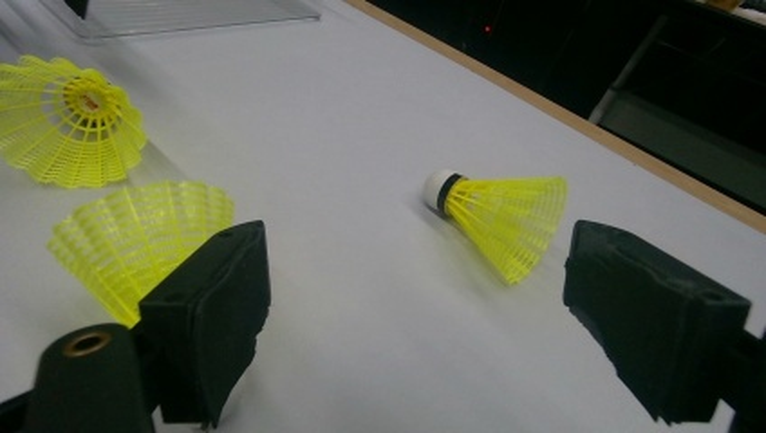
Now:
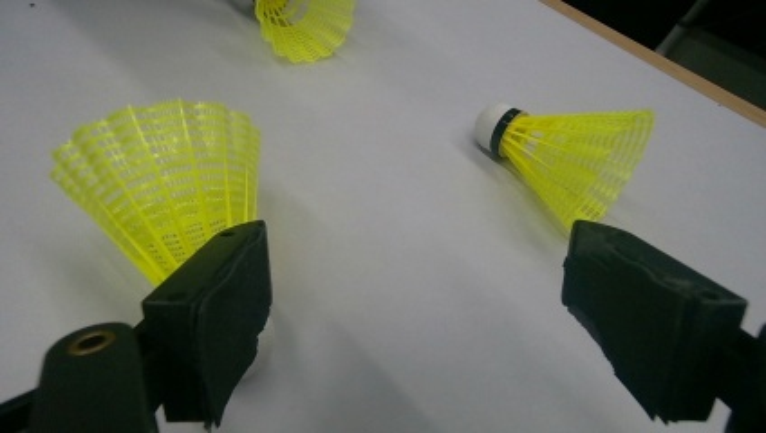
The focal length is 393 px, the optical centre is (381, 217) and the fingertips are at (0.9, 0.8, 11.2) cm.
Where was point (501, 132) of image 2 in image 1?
[445, 194]
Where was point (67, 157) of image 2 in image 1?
[66, 230]
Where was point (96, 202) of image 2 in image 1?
[89, 268]
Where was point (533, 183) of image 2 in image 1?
[475, 237]
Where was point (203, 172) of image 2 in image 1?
[185, 240]
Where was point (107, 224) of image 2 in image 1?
[97, 287]
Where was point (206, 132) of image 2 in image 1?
[188, 206]
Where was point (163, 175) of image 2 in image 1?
[151, 244]
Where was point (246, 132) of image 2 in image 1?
[222, 204]
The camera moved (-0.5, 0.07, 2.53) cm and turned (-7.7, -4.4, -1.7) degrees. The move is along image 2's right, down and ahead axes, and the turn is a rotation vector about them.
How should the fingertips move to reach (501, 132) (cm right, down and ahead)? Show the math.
Match in image 1: (445, 194)
Lens distortion: small
Without the rotation = (445, 194) rotated by (7.7, 4.4, 1.7) degrees = (479, 142)
Disparity in x = 479 - 501 = -22 px
Pixels from centre = 479 - 381 = 98 px
Depth = (focal length * move right - pixels from centre * move ahead) / disparity = (393 * (-0.5) - 98 * 2.53) / (-22) = (-196.5 - 247.94) / (-22) = -444.44 / (-22) = 20.2 cm
Right of the camera = (x - centre x) * depth / focal length = (501 - 381) * 20.2 / 393 = 6.2 cm
Down from the camera = (y - centre y) * depth / focal length = (132 - 217) * 20.2 / 393 = -4.4 cm
From the fingertips = (right, down, depth) - fingertips = (6.2, -4.4, 20.2) - (0.9, 0.8, 11.2) = (5.3, -5.2, 9.0) cm
Is that point where the fingertips would close? no
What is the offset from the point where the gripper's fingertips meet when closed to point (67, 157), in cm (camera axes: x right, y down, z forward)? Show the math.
Match in image 1: (66, 230)
Lens distortion: small
Without the rotation = (66, 230) rotated by (7.7, 4.4, 1.7) degrees = (112, 169)
Disparity in x = 112 - 67 = 45 px
Pixels from centre = 112 - 381 = -269 px
Depth = (focal length * move right - pixels from centre * move ahead) / disparity = (393 * (-0.5) - (-269) * 2.53) / 45 = (-196.5 - (-680.57)) / 45 = 484.07 / 45 = 10.8 cm
Right of the camera = (x - centre x) * depth / focal length = (67 - 381) * 10.8 / 393 = -8.6 cm
Down from the camera = (y - centre y) * depth / focal length = (157 - 217) * 10.8 / 393 = -1.6 cm
From the fingertips = (right, down, depth) - fingertips = (-8.6, -1.6, 10.8) - (0.9, 0.8, 11.2) = (-9.5, -2.4, -0.4) cm
Is that point where the fingertips would close? no
